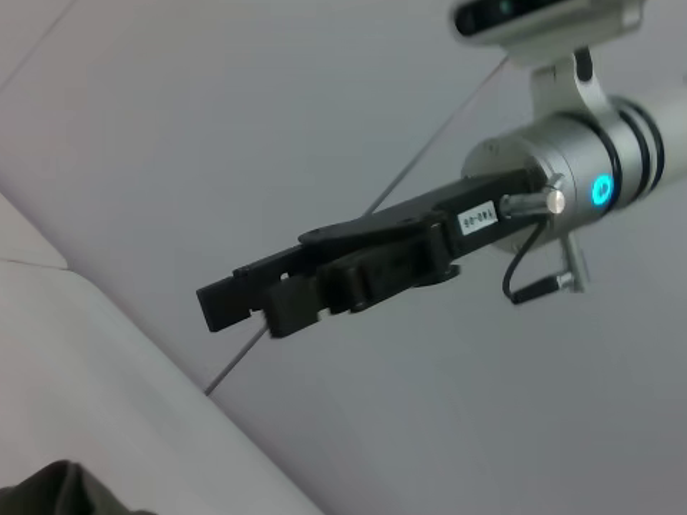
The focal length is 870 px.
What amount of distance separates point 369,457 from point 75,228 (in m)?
0.374

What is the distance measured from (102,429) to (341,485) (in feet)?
0.946

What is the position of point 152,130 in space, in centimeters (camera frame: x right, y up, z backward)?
(-19.1, 12.7, -87.0)

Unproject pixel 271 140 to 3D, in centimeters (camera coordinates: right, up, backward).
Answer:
(-7.0, 11.4, -84.7)

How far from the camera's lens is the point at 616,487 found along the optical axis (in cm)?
77.3

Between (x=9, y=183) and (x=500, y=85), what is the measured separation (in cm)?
50.2

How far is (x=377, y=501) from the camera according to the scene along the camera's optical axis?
809mm

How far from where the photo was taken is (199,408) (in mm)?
795

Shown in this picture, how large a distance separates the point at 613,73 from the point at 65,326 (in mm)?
524

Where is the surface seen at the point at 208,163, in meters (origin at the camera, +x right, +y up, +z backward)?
(-0.134, 0.093, -0.857)

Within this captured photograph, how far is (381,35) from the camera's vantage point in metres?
0.833

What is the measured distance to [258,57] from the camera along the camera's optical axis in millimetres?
855

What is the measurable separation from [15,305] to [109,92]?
29.4 centimetres

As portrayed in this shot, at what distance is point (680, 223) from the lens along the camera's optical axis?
2.544 feet

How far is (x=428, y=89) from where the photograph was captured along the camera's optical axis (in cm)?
82.2

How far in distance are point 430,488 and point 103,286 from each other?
1.229 ft

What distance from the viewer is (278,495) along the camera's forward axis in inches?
29.74

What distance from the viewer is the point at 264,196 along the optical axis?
84.5 cm
